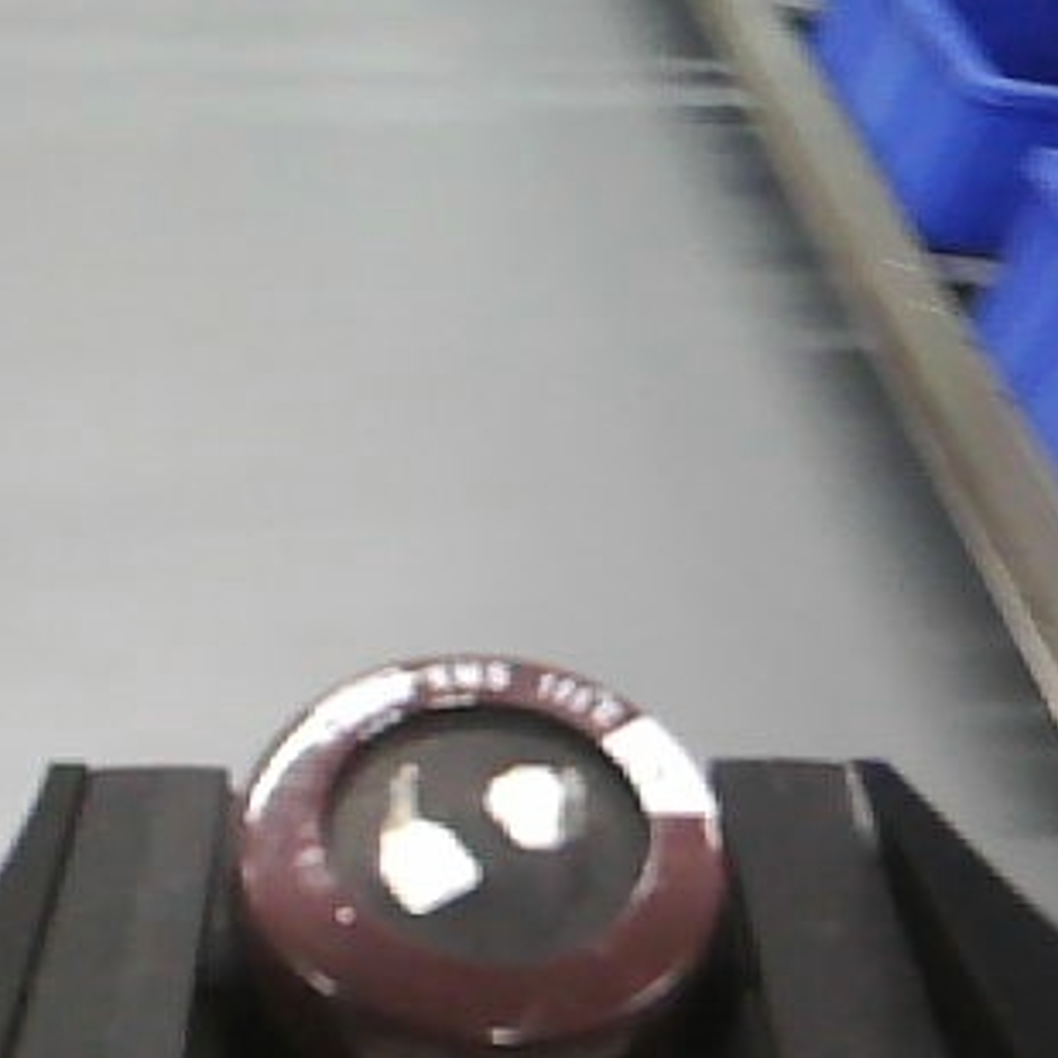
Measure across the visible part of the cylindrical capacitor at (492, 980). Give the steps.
Real span ≈ 2.7 cm
Endpoints: (255, 980), (689, 980)
Span in pixels = 689 - 255 = 434 px
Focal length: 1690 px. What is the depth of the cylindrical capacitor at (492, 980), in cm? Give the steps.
Distance = focal length * real span / span in pixels = 1690 * 2.7 / 434 = 10.5 cm
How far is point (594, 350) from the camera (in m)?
1.84
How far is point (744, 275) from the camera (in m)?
1.97
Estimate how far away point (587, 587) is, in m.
1.58
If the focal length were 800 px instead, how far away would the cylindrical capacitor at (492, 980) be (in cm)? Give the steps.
Distance = focal length * real span / span in pixels = 800 * 2.7 / 434 = 5.0 cm
